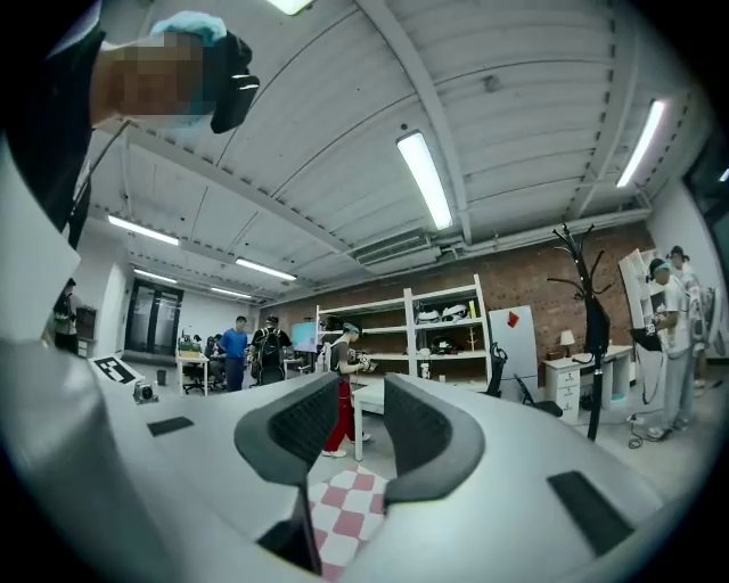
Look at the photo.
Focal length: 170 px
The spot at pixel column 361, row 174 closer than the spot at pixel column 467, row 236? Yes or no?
yes

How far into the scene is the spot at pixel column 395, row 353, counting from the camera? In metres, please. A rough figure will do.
Looks like 2.9 meters.

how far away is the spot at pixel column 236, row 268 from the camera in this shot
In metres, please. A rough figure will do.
Its depth is about 3.7 meters.

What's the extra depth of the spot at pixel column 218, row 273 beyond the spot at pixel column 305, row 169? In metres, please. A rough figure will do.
Close to 2.4 meters.

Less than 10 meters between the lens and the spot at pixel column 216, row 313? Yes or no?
yes

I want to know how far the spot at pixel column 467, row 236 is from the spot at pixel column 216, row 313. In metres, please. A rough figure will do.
Just about 7.4 meters.

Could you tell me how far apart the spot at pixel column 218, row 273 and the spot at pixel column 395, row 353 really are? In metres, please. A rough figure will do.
Roughly 5.0 meters in a straight line.

